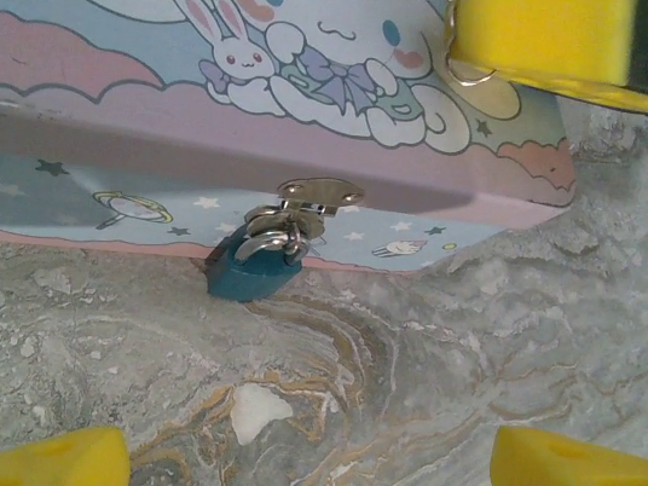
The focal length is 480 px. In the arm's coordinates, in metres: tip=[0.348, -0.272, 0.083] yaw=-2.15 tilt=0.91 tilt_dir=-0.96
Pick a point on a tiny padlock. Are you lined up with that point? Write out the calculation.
Tiny padlock: at (254, 267)
Where the gripper would land if lowered vertically: (218, 456)
Gap right in the picture ≈ 0.000 m
Gap up in the picture ≈ 0.054 m
Picture right, in the arm's axes = (cos(yaw), sin(yaw)) = (cos(-2.15), sin(-2.15)) = (-0.547, -0.837)
Picture up, in the arm's axes = (-sin(yaw), cos(yaw)) = (0.837, -0.547)
Move = gap right * picture right + gap up * picture up = 0.000 * (-0.547, -0.837) + 0.054 * (0.837, -0.547) = (0.045, -0.030) m
Goal = tip + move = (0.348, -0.272) + (0.045, -0.030) = (0.393, -0.302) m
Length of the move = sqrt(0.045^2 + (-0.030)^2) = 0.054 m
Lined up (within 0.02 m)? 0.054 >= 0.02, so no
